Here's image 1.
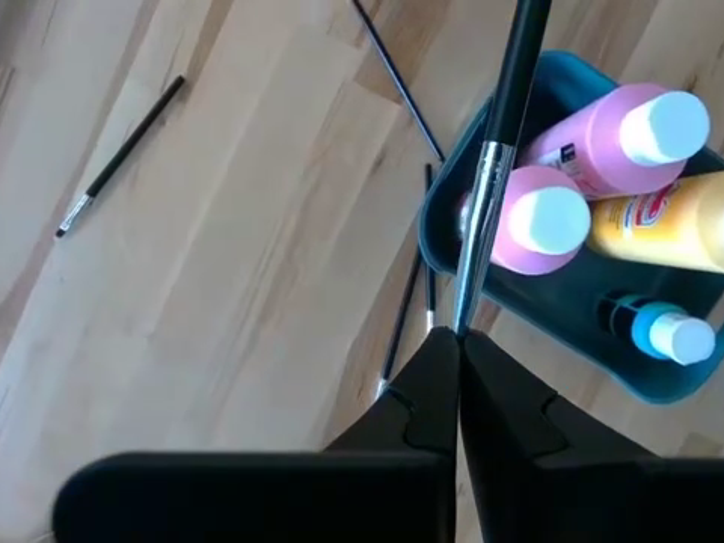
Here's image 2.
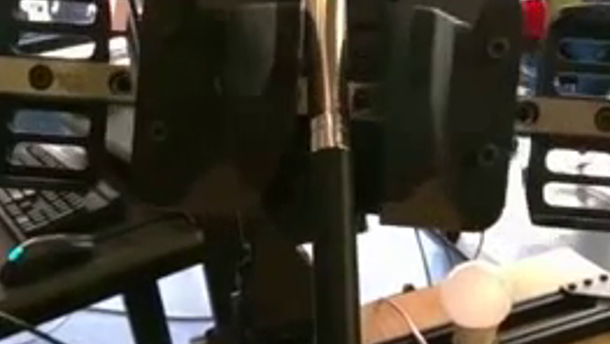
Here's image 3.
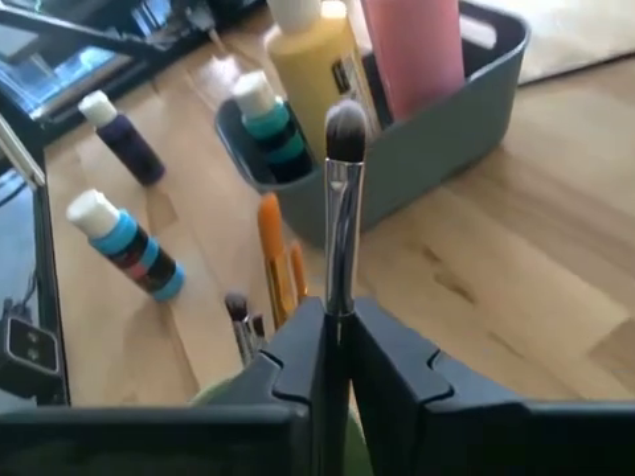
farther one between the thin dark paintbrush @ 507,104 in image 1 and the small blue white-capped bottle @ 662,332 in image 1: small blue white-capped bottle
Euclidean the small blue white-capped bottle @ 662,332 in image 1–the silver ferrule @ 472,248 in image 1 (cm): 22.6
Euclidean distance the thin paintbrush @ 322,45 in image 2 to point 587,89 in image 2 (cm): 11.7
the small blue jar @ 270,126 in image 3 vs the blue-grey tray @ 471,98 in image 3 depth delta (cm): 4.4
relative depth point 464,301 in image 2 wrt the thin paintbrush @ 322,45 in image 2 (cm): 51.3
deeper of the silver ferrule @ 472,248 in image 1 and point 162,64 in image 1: point 162,64 in image 1
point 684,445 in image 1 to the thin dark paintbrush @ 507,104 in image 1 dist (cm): 39.1
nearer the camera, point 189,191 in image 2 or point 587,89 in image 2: point 189,191 in image 2
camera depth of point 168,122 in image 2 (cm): 17.1
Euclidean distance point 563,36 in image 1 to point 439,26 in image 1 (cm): 8.9
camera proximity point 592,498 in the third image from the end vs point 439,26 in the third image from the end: point 592,498 in the third image from the end
